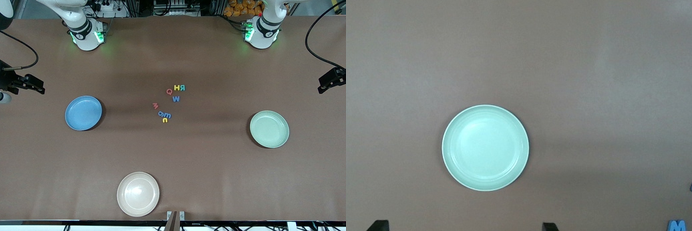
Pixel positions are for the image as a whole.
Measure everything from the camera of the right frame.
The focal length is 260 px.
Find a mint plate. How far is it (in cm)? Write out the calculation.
Location: (486, 148)
Edges: (441, 148), (529, 148)
Size in pixels = 529 - 441 = 88 px
Actual size ≈ 20.1 cm
Distance = focal length × actual size / size in pixels = 260 × 20.1 / 88 = 59.4 cm
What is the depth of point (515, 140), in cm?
60.5
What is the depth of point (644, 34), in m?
0.590
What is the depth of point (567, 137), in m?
0.613
